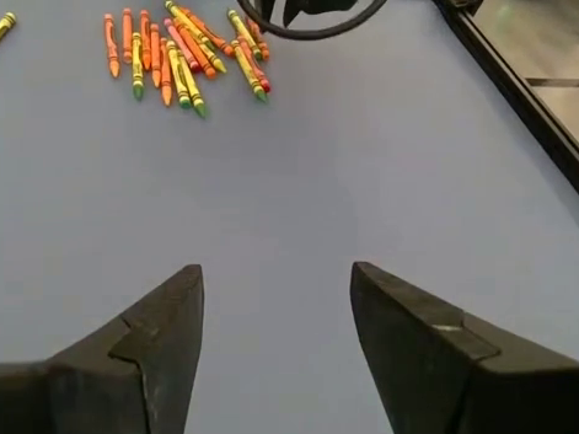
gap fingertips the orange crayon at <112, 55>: 0.33 m
